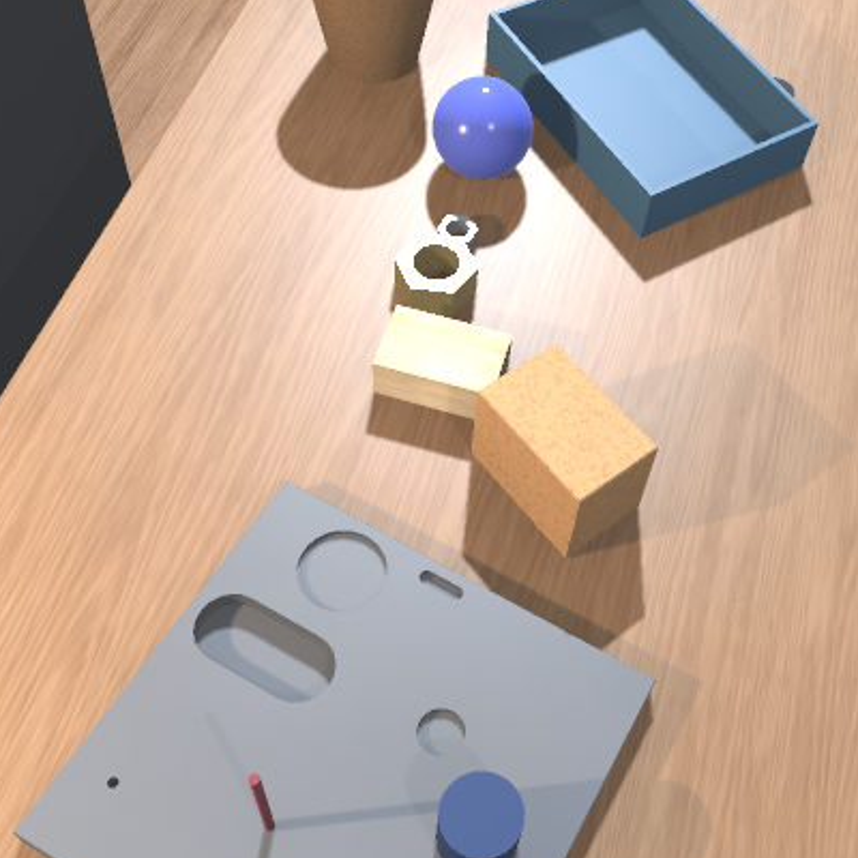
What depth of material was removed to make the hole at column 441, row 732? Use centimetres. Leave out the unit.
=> 0.3
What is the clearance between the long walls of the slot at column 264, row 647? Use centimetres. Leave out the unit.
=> 3.2
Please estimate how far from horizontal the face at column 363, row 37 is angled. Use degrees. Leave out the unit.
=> 80
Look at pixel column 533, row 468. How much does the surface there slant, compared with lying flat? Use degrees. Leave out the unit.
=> 89
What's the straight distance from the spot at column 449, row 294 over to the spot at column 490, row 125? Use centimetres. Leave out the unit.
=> 10.0
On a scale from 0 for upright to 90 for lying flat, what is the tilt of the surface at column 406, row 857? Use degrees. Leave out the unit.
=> 90
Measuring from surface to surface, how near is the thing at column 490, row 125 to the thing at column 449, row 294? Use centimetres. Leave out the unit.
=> 4.7
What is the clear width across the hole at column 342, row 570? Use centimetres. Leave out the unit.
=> 4.0
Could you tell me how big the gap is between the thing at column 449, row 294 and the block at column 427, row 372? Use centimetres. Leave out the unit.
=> 1.6
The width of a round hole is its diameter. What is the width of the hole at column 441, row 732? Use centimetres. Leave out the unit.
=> 2.1
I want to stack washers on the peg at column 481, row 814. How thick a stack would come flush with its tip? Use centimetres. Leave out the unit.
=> 3.1
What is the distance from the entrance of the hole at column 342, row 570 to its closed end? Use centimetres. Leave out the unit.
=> 0.3
